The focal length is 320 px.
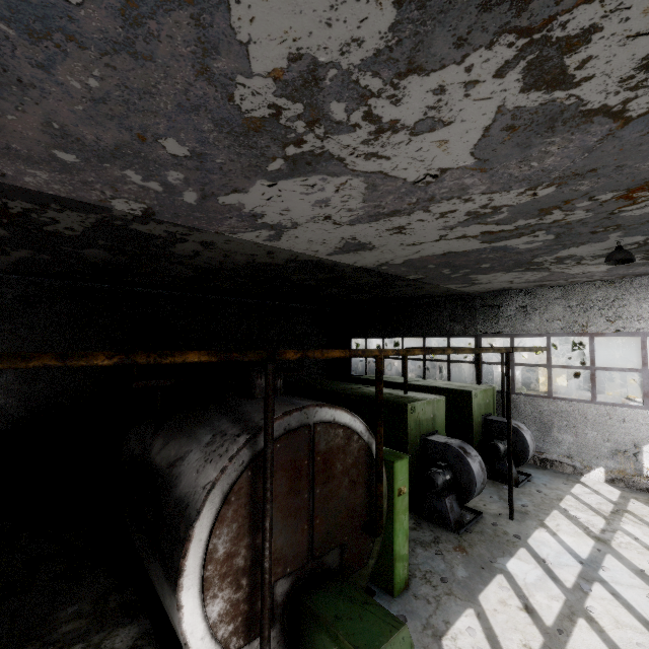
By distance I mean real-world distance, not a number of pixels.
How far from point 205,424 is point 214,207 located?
3529 millimetres

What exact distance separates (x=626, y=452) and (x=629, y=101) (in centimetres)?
1219

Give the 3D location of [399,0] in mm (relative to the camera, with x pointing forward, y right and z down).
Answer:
(2131, 489, -2128)

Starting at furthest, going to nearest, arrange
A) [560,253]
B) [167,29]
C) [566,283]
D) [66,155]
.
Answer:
1. [566,283]
2. [560,253]
3. [66,155]
4. [167,29]

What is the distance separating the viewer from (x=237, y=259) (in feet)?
28.9

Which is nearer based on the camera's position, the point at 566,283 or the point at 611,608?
the point at 611,608

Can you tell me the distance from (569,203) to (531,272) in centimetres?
557

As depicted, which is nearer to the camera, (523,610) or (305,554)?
(305,554)

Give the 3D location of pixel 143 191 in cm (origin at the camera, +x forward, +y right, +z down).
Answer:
(486, -271, -200)

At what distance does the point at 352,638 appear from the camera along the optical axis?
12.1 feet

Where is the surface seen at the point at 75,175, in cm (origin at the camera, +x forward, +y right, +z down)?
(443, -340, -203)

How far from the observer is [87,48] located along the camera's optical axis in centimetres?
250

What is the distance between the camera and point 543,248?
7.64 meters

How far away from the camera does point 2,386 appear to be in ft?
35.9

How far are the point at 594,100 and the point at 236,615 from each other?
6.65 meters

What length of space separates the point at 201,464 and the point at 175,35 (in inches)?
172

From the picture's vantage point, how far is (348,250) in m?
7.93

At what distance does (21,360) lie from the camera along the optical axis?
8.05 ft

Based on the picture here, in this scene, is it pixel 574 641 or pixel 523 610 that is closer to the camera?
pixel 574 641

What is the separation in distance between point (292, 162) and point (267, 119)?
31.9 inches

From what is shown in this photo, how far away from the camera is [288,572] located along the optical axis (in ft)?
14.4

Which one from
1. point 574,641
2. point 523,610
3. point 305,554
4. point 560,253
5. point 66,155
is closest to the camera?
point 66,155

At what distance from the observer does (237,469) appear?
4.02m
